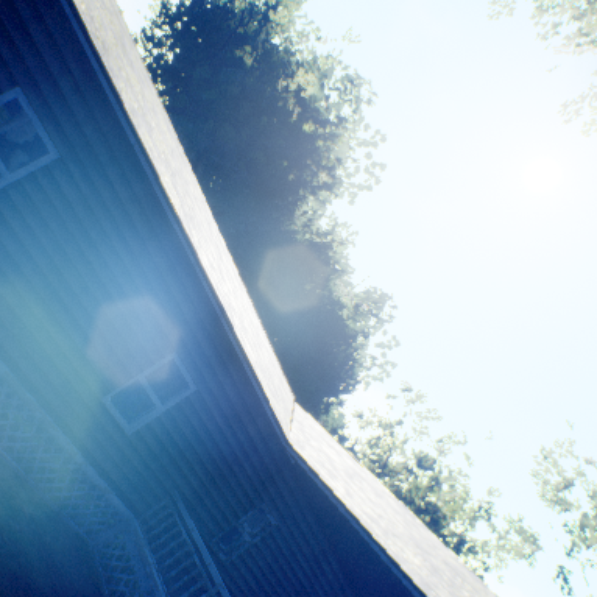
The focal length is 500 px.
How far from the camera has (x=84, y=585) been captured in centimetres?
829

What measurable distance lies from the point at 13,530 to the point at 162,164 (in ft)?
19.6

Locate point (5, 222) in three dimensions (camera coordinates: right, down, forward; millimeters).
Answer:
(-4312, -1130, 6795)

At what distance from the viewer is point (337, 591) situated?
15054 millimetres

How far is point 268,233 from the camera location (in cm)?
4273

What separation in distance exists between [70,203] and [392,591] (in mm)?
8768

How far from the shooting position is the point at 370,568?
394 inches

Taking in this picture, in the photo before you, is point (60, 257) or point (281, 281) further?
point (281, 281)

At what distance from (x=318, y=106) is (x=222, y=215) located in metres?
13.2

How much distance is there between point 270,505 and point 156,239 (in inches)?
292

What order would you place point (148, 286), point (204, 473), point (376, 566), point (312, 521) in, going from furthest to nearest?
point (312, 521) > point (204, 473) > point (376, 566) > point (148, 286)

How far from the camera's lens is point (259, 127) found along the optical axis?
115ft

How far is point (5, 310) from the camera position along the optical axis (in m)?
7.20

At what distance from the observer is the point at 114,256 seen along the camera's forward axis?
7.88 metres

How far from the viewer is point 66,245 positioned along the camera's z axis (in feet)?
24.2

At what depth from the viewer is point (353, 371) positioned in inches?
1888

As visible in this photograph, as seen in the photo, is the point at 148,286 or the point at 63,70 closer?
the point at 63,70

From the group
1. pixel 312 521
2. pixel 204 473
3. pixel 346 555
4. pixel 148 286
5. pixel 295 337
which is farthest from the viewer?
pixel 295 337

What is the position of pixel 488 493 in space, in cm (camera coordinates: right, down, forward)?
(1918, 2018, 5487)

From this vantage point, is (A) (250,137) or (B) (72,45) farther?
(A) (250,137)

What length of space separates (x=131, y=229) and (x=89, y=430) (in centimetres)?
385

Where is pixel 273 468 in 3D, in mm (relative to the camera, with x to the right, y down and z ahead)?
(-639, 3992, 11703)

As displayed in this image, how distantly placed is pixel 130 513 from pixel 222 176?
140 feet
